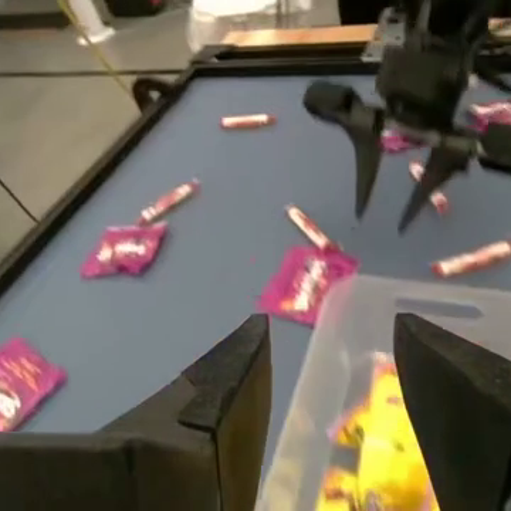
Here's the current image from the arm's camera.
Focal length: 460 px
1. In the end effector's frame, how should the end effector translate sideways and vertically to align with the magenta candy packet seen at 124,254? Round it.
18cm left, 10cm down
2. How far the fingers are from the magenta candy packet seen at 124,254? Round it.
~42cm
